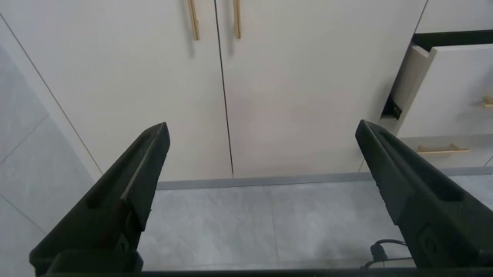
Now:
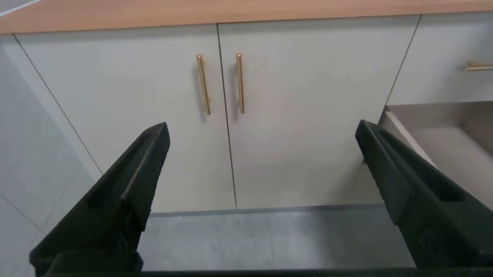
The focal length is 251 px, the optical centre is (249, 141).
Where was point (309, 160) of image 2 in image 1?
[317, 113]
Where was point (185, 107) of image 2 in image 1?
[168, 33]
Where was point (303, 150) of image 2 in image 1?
[311, 99]
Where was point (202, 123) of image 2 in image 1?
[191, 57]
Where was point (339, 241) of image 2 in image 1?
[350, 216]
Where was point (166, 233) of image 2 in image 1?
[153, 207]
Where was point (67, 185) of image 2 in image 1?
[26, 134]
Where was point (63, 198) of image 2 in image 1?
[20, 149]
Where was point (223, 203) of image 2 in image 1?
[217, 170]
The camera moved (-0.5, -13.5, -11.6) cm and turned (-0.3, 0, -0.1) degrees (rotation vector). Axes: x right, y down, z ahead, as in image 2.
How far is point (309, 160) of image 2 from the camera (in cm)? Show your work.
Same point in image 1: (317, 113)
Lens distortion: small
Without the rotation = (317, 113) rotated by (0.3, 0, 0.1) degrees = (317, 112)
Shift in y = 112 - 160 = -48 px
Pixels from centre = 112 - 141 = -29 px
Depth = (focal length · move down - pixels from centre · move ahead) / shift = (251 · (-13.5) - (-29) · (-11.6)) / (-48) = (-3388.5 - 336.4) / (-48) = -3724.9 / (-48) = 77.6 cm
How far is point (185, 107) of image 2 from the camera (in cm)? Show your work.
Same point in image 1: (168, 33)
Lens distortion: small
Without the rotation = (168, 33) rotated by (0.3, 0, 0.1) degrees = (168, 31)
Shift in y = 31 - 107 = -76 px
Pixels from centre = 31 - 141 = -110 px
Depth = (focal length · move down - pixels from centre · move ahead) / shift = (251 · (-13.5) - (-110) · (-11.6)) / (-76) = (-3388.5 - 1276) / (-76) = -4664.5 / (-76) = 61.4 cm
